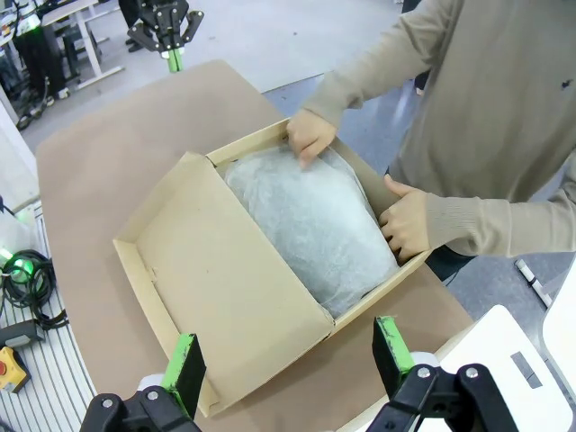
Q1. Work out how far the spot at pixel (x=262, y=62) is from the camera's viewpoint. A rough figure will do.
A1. 209 centimetres

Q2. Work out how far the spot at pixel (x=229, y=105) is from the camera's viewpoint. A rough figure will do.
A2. 73 centimetres

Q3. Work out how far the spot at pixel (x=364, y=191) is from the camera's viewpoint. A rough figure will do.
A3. 52 centimetres

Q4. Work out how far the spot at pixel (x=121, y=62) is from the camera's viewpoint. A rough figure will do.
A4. 218 centimetres

